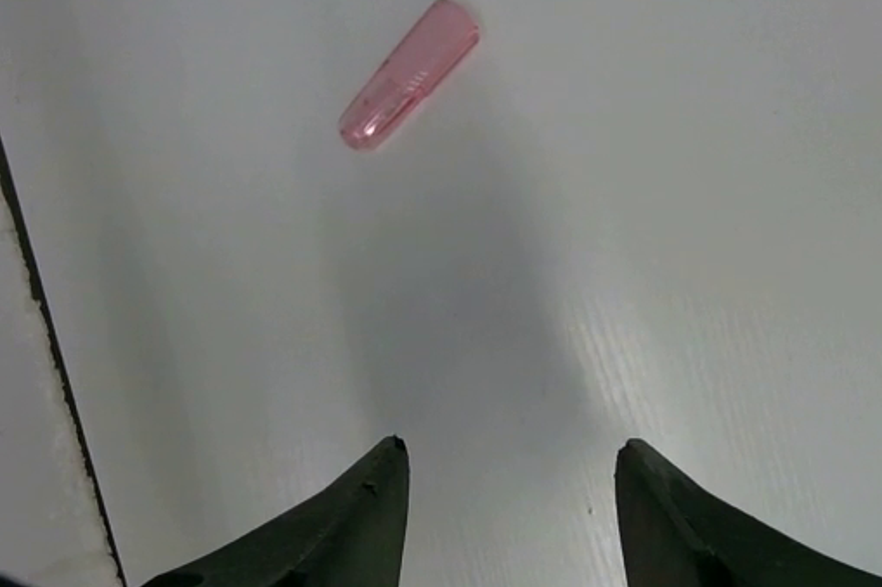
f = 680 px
How far must the arm move sideways so the gripper is aligned with the pink marker (centimeters)?

Probably 5.0cm left.

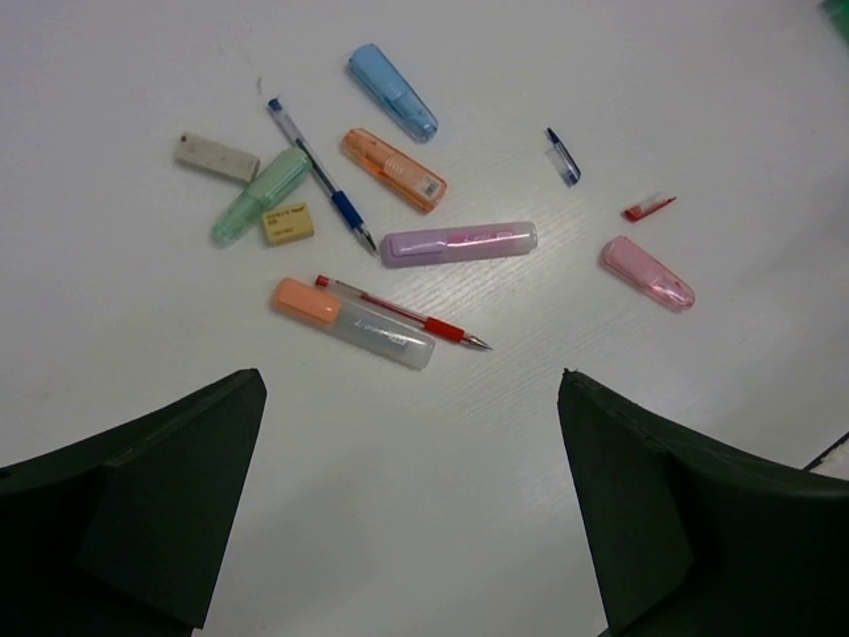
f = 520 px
How far must the arm move sideways so the gripper is aligned with the pink marker located at (646, 274) (centimeters)?

Probably 18.2cm right.

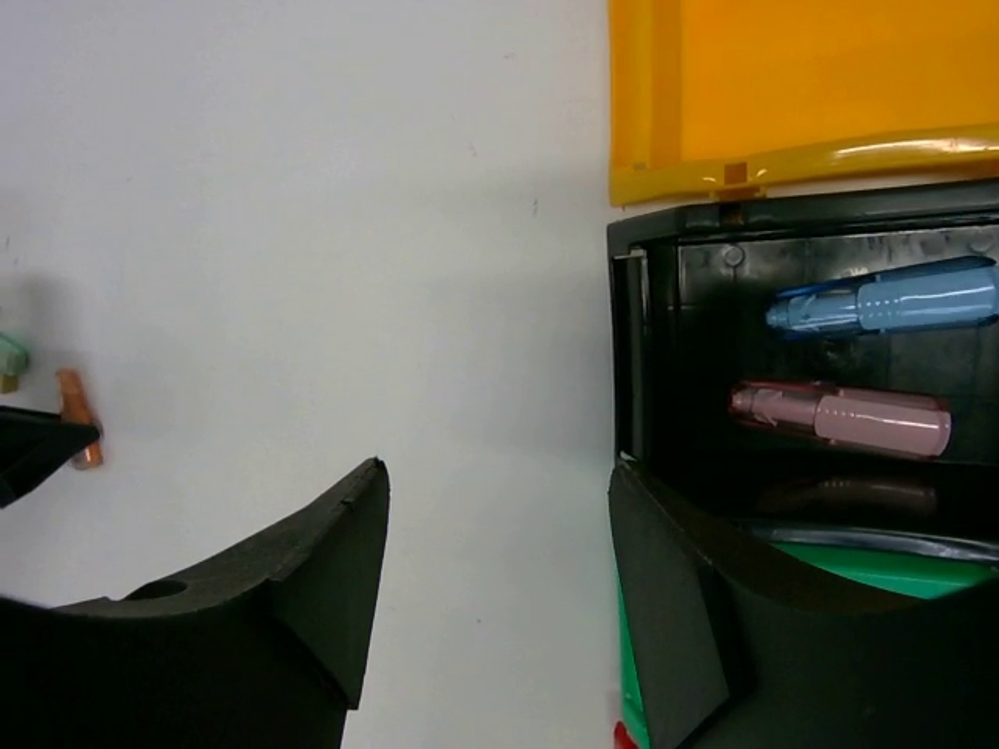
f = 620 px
How far must the arm move sideways so the gripper is aligned with the black bin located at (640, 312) (centimeters)?

Probably 5.8cm right.

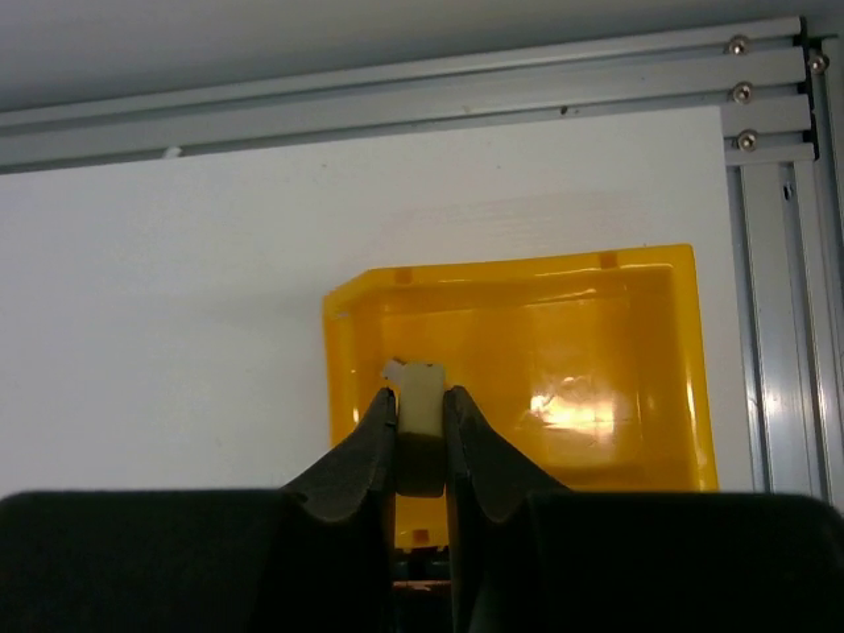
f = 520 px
How far must the arm move sideways so the gripper is aligned with the yellow container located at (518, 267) (centimeters)?

Probably 4.2cm right.

